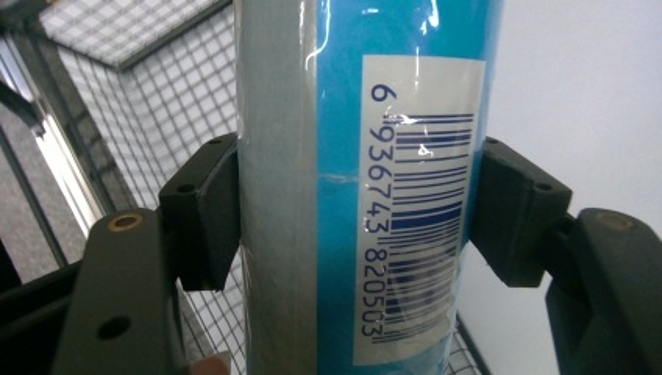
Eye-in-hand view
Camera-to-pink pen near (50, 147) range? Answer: No pink pen in view, so I can't say.
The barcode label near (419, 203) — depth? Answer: From where the picture was taken, the barcode label near (419, 203) is about 7.5 cm away.
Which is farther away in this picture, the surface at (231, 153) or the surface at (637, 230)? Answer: Of the surface at (231, 153) and the surface at (637, 230), the camera is farther from the surface at (231, 153).
